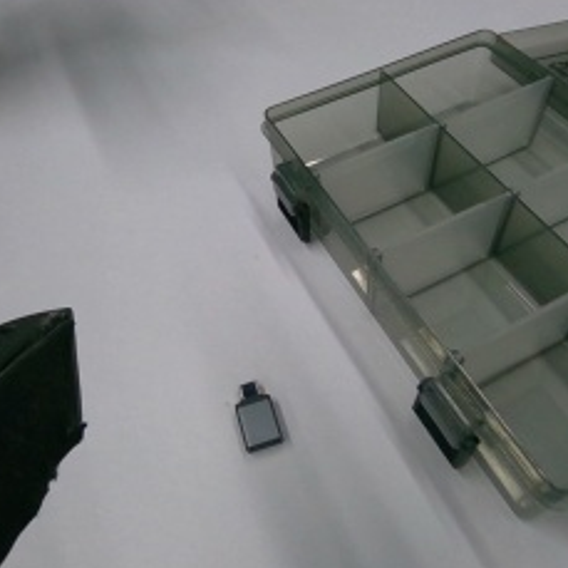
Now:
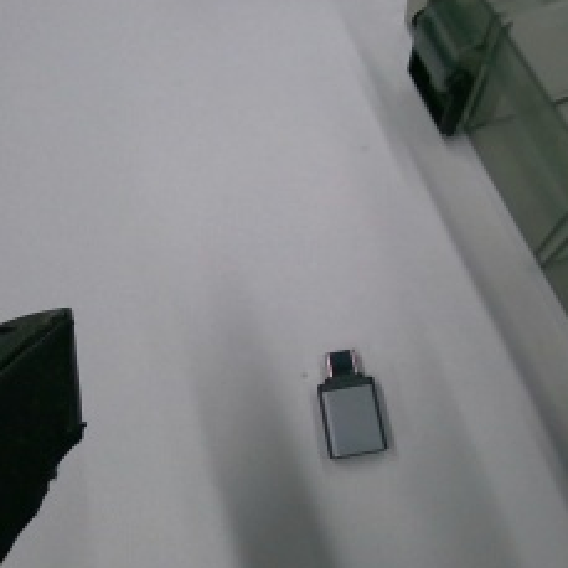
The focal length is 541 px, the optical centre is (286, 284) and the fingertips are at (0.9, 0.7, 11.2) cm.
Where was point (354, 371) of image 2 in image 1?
[258, 393]
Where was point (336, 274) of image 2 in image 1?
[242, 335]
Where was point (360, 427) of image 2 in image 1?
[264, 427]
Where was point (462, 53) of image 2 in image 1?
[298, 193]
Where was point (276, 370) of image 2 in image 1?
[207, 401]
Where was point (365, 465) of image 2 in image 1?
[271, 453]
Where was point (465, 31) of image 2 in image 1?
[297, 180]
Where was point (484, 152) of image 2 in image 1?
[331, 249]
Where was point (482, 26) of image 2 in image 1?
[305, 177]
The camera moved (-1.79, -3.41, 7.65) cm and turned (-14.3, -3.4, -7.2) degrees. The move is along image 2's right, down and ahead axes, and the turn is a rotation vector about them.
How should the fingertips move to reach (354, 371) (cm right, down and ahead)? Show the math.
Same point in image 1: (258, 393)
Lens distortion: small
Without the rotation = (258, 393) rotated by (14.3, 3.4, 7.2) degrees = (286, 254)
Parallax in y = 254 - 371 = -117 px
Pixels from centre = 254 - 284 = -30 px
Depth = (focal length · move down - pixels from centre · move ahead) / parallax = (541 · (-3.41) - (-30) · 7.65) / (-117) = (-1844.81 - (-229.5)) / (-117) = -1615.31 / (-117) = 13.8 cm
Right of the camera = (x - centre x) · depth / focal length = (354 - 286) · 13.8 / 541 = 1.7 cm
Down from the camera = (y - centre y) · depth / focal length = (371 - 284) · 13.8 / 541 = 2.2 cm
From the fingertips = (right, down, depth) - fingertips = (1.7, 2.2, 13.8) - (0.9, 0.7, 11.2) = (0.8, 1.5, 2.6) cm
Between the fingers? no
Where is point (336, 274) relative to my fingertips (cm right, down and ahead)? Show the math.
Same point in image 1: (242, 335)
Lens distortion: small
Without the rotation = (242, 335) rotated by (14.3, 3.4, 7.2) degrees = (277, 196)
Parallax in y = 196 - 274 = -78 px
Pixels from centre = 196 - 284 = -88 px
Depth = (focal length · move down - pixels from centre · move ahead) / parallax = (541 · (-3.41) - (-88) · 7.65) / (-78) = (-1844.81 - (-673.2)) / (-78) = -1171.61 / (-78) = 15.0 cm
Right of the camera = (x - centre x) · depth / focal length = (336 - 286) · 15.0 / 541 = 1.4 cm
Down from the camera = (y - centre y) · depth / focal length = (274 - 284) · 15.0 / 541 = -0.3 cm
From the fingertips = (right, down, depth) - fingertips = (1.4, -0.3, 15.0) - (0.9, 0.7, 11.2) = (0.5, -1.0, 3.8) cm
Between the fingers? no
